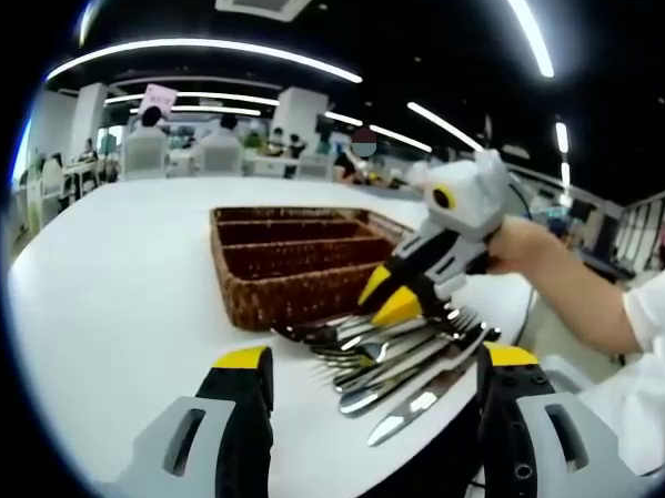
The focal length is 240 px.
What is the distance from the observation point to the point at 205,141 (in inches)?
69.91

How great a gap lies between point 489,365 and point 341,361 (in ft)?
0.428

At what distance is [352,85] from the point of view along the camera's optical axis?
3.377 m

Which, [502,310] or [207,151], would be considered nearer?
[502,310]

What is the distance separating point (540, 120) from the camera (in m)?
2.109

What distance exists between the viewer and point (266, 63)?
297.8 centimetres

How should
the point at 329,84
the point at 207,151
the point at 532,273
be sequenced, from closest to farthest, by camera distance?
the point at 532,273 < the point at 207,151 < the point at 329,84

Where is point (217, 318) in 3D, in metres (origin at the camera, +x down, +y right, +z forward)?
(0.067, -0.115, 0.203)

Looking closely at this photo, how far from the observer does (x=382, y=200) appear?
100.4cm

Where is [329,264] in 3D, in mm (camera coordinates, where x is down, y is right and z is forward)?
(22, -5, 328)

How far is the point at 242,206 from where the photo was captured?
38.1 centimetres

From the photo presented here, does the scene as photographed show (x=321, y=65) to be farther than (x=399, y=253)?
Yes

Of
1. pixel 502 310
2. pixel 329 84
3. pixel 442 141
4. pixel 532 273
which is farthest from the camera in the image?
pixel 442 141

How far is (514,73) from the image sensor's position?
1.608 metres

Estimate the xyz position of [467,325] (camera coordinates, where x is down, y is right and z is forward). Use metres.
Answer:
(0.096, 0.165, 0.245)

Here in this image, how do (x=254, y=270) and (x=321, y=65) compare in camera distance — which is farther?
(x=321, y=65)

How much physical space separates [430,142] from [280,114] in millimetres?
2746

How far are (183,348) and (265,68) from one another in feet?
14.526

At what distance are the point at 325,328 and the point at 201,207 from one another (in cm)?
47.4

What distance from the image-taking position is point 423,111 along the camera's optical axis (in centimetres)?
341.7

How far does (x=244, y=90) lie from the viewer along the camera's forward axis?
3.243 metres

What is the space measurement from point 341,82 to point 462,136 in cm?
240.0

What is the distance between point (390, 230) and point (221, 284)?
0.363 m
